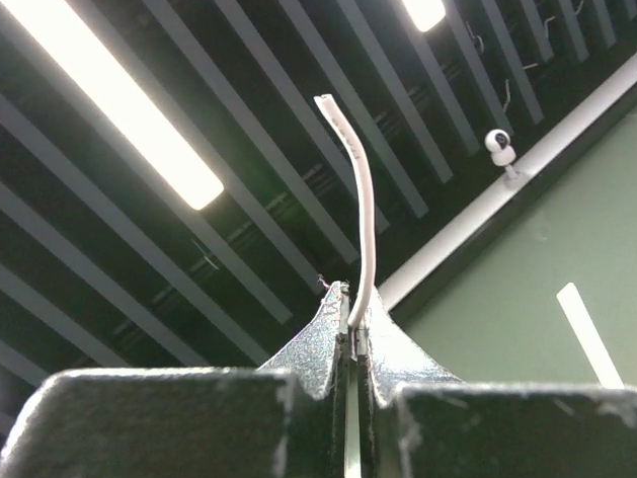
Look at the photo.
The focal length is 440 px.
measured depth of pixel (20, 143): 140cm.
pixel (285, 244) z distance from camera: 173cm.
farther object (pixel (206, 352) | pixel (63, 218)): Pixel (206, 352).
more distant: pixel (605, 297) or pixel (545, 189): Pixel (545, 189).
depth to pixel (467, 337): 117cm.
